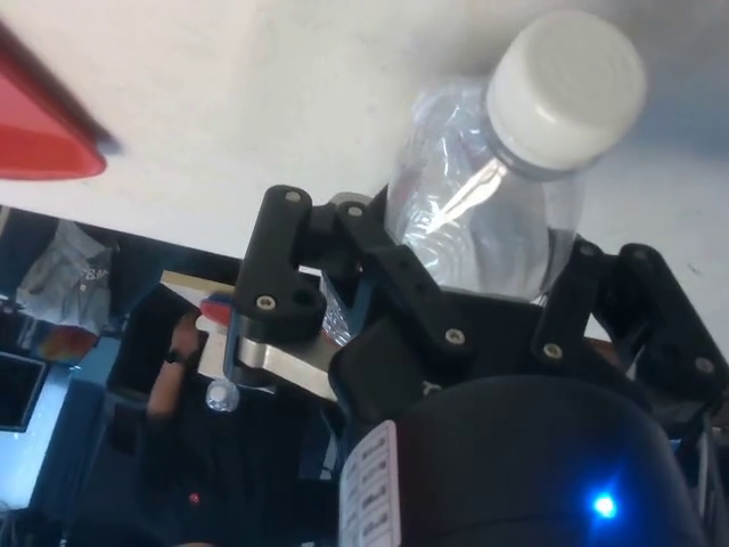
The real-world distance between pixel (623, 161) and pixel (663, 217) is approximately 6 centimetres.
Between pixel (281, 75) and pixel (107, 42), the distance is 8 centimetres.
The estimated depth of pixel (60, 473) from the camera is 423 centimetres.
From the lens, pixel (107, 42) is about 29 centimetres away.
